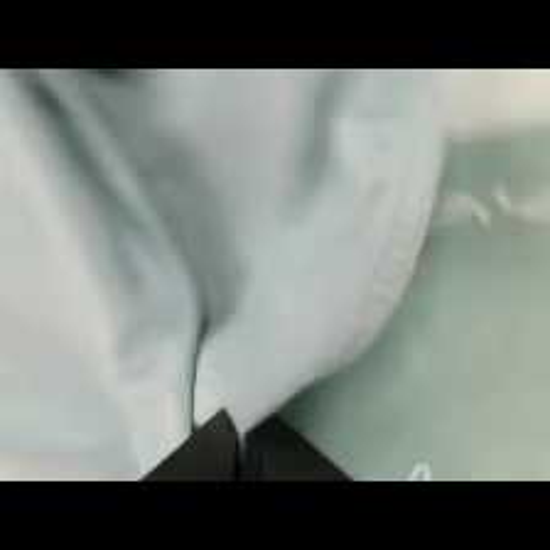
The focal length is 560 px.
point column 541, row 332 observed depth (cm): 18.3
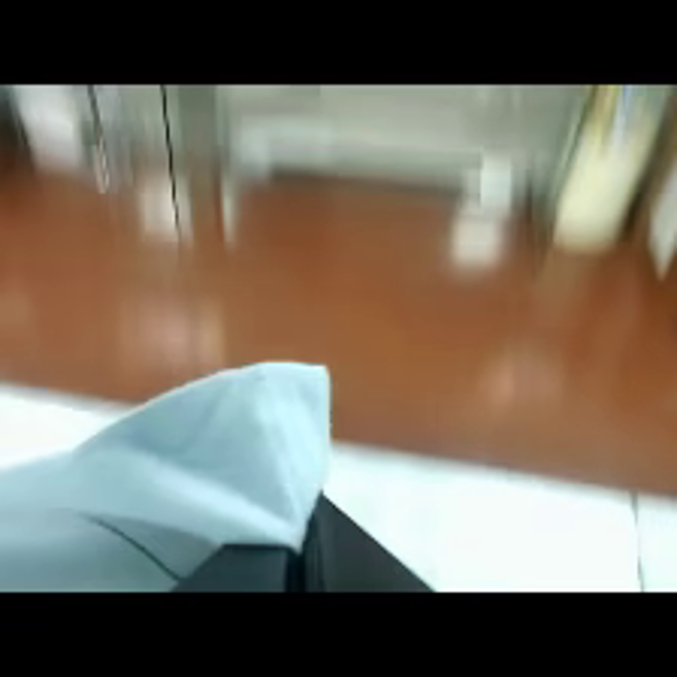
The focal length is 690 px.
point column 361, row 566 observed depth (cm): 14.3
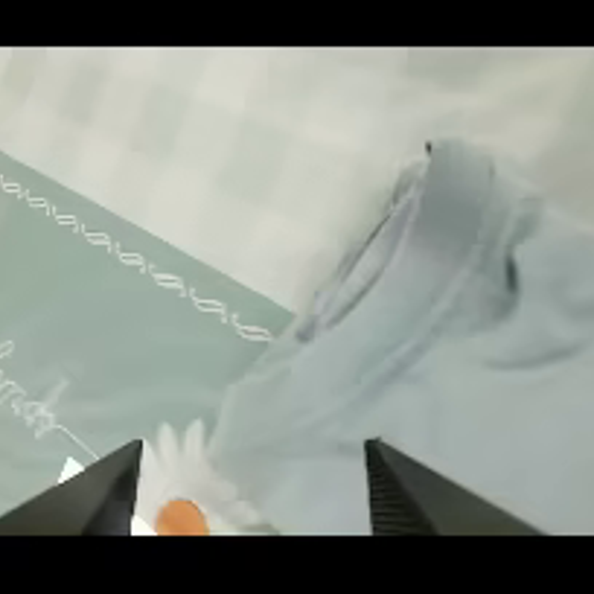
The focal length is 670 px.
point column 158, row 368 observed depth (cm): 37.4
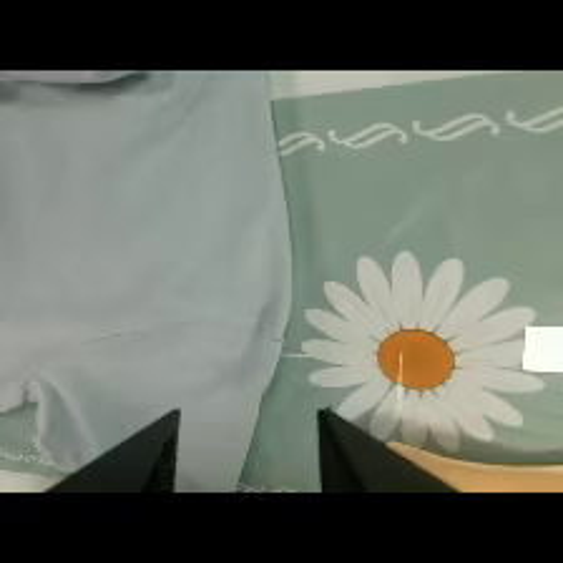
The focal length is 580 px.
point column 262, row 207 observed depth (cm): 29.4
